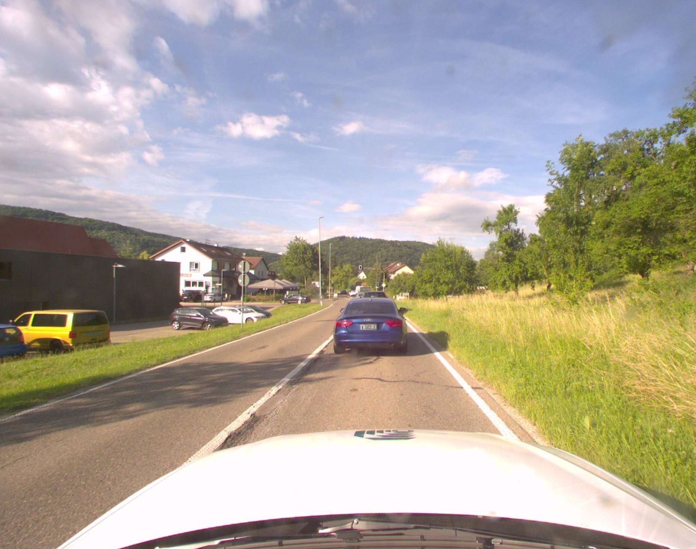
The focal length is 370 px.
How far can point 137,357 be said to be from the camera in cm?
1039

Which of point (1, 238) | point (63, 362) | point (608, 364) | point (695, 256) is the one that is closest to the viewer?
point (608, 364)

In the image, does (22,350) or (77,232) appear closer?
(22,350)

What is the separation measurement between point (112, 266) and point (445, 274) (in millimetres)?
30319

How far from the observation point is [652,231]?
720 inches

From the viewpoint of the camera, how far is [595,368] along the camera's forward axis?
223 inches

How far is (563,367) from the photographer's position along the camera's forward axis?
584 cm

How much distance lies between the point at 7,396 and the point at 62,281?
93.5 ft

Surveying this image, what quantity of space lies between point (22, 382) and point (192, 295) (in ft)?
177

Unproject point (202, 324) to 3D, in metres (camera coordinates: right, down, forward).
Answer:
(-10.22, 3.62, 27.00)

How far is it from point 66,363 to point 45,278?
23.8 m

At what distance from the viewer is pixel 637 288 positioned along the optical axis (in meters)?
9.69

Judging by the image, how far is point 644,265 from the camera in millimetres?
19864

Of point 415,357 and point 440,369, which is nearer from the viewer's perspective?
point 440,369

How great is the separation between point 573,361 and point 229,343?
9291 mm

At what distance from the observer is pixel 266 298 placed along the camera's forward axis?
61.8m

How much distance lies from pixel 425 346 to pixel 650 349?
5.45 meters

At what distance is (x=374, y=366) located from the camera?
7648 mm

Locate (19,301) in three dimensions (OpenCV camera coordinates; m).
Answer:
(-22.77, 1.96, 27.72)

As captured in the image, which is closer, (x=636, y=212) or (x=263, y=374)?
(x=263, y=374)

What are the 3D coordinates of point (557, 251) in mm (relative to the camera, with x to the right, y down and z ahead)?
(8021, -881, 13332)

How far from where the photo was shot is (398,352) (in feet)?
27.7

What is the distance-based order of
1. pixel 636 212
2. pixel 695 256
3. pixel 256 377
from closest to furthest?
pixel 256 377 < pixel 695 256 < pixel 636 212
